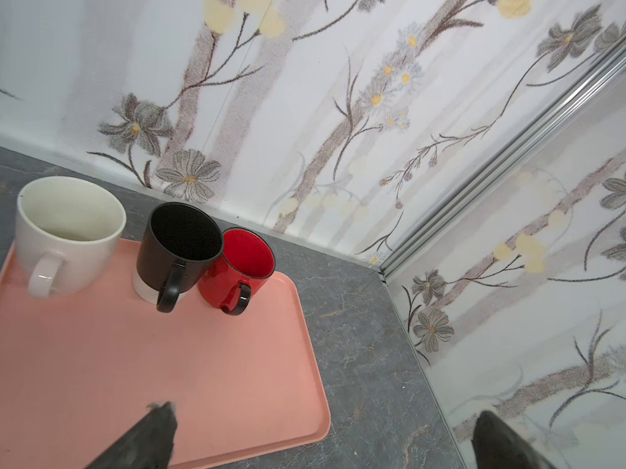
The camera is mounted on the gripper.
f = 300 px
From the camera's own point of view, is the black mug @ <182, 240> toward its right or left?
Left.
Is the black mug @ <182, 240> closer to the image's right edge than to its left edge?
No.
